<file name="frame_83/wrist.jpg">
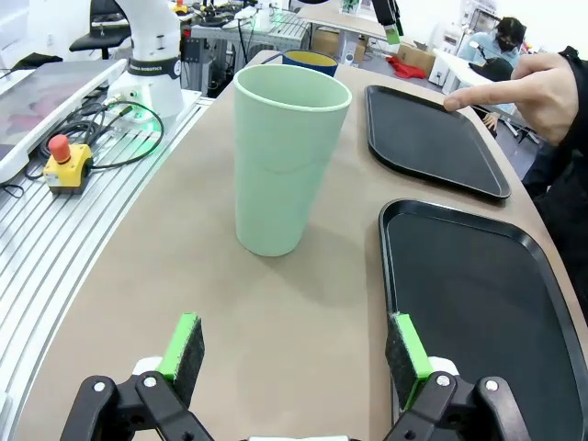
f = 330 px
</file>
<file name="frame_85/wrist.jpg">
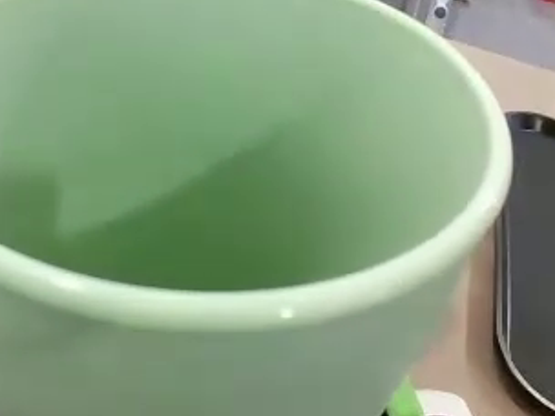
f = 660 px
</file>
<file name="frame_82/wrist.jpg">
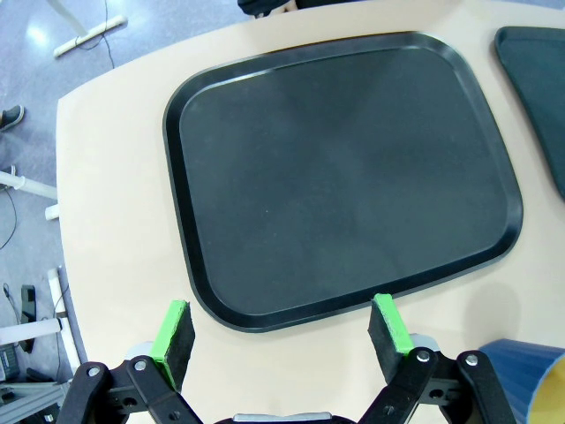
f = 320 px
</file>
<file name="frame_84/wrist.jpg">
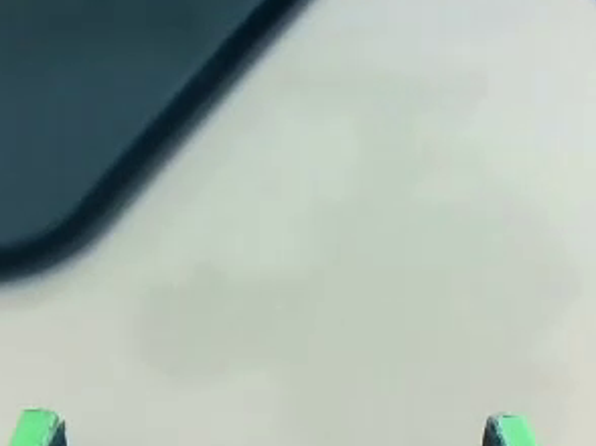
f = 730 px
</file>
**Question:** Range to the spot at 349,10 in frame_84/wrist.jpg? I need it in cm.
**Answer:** About 31.0 cm.

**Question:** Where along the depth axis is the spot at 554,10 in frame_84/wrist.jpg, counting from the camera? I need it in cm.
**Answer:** About 35.5 cm.

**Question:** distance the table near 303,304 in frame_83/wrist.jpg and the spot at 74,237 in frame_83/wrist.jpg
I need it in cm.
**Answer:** About 40.3 cm.

